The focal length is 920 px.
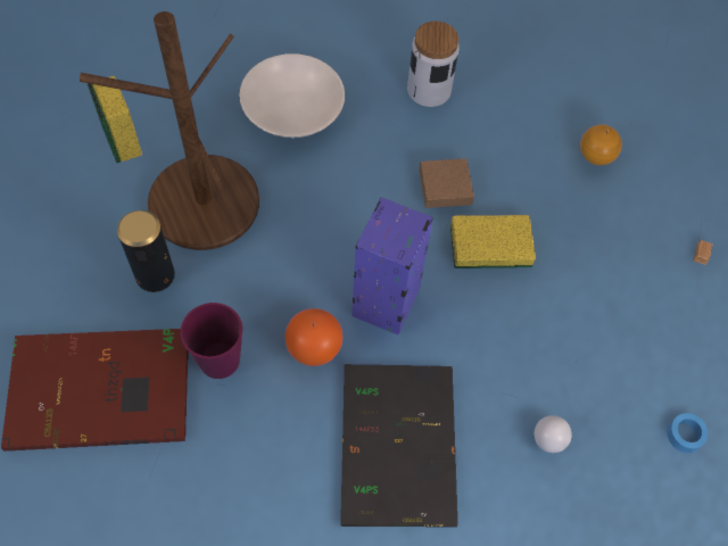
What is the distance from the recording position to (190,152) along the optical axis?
1212 mm

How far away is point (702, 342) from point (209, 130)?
78.0 centimetres

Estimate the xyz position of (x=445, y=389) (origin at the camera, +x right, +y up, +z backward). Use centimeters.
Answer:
(10.7, -15.3, -121.0)

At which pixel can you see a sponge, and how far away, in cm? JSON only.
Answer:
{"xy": [491, 241], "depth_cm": 130.0}

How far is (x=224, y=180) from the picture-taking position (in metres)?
1.346

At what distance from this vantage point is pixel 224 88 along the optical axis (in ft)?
4.730

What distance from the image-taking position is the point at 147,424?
3.842ft

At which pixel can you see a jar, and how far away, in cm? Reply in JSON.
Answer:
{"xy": [432, 64], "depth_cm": 134.6}

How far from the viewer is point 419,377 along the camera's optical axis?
3.992 ft

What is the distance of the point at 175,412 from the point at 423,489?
0.327m

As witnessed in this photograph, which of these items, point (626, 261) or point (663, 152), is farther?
point (663, 152)

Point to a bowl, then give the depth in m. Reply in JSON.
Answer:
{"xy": [291, 96], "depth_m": 1.434}

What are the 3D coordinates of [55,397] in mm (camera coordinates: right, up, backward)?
(-389, -157, -1184)

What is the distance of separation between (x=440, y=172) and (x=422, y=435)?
1.304ft

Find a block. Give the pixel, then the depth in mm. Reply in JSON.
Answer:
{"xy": [702, 251], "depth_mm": 1314}

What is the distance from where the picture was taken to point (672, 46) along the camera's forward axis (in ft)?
4.983

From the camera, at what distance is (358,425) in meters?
1.183

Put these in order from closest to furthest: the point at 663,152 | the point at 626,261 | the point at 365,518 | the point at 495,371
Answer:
1. the point at 365,518
2. the point at 495,371
3. the point at 626,261
4. the point at 663,152

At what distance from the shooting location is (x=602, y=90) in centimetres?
146.9

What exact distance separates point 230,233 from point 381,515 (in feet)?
1.458

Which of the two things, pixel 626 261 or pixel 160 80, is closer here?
pixel 626 261
